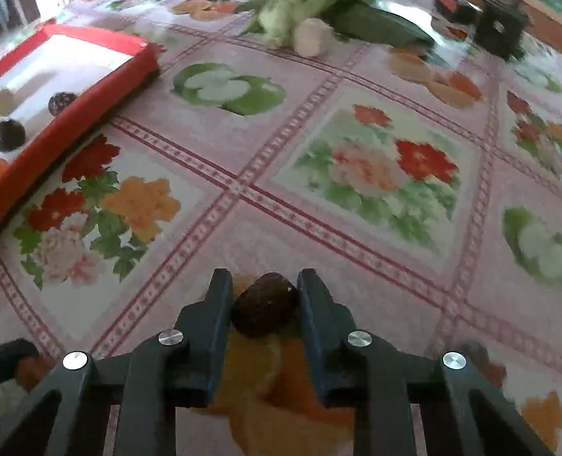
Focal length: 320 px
Q: Not the pixel distance, the real one: how far is the surface at [55, 87] from the dark brown date at [264, 305]? Use a full sentence.
A: As the crow flies, the surface at [55, 87] to the dark brown date at [264, 305] is 25.2cm.
Q: If I'm looking through this camera, how far away is the dark brown date at [264, 305]? Use a full sentence.
A: The estimated depth of the dark brown date at [264, 305] from the camera is 11.6cm.
Q: camera to the surface at [55, 87] distance pls
Use a full sentence.
A: Relative to the camera, the surface at [55, 87] sits at a depth of 20.1cm.
Q: The surface at [481, 411]: less than 2cm from camera?
A: no
Q: Check whether the distance from the camera to the surface at [449, 288] exceeds 6.8cm.
A: yes
Q: What is the true 3D distance from the surface at [481, 411] to the surface at [336, 349]? Use a full sentence.
A: The estimated distance from the surface at [336, 349] to the surface at [481, 411] is 4.3cm.
Q: Tell me how far it is between the surface at [366, 242] and the surface at [337, 396]. Use a full sentence.
A: Measured point to point, the surface at [366, 242] and the surface at [337, 396] are 8.6cm apart.
